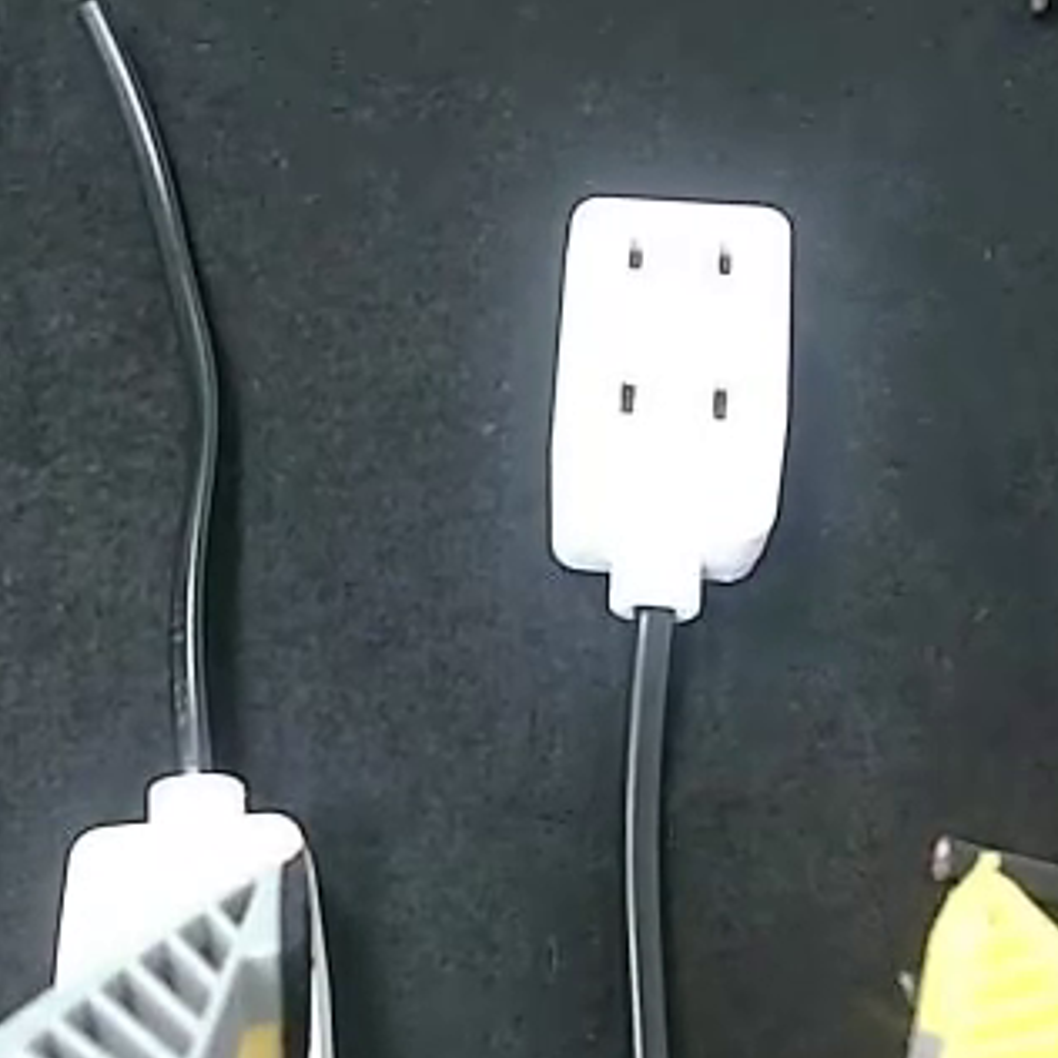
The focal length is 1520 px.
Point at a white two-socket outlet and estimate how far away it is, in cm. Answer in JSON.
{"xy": [674, 286], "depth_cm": 19.6}
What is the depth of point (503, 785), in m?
0.193
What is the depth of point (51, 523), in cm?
20.7
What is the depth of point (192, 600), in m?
0.200
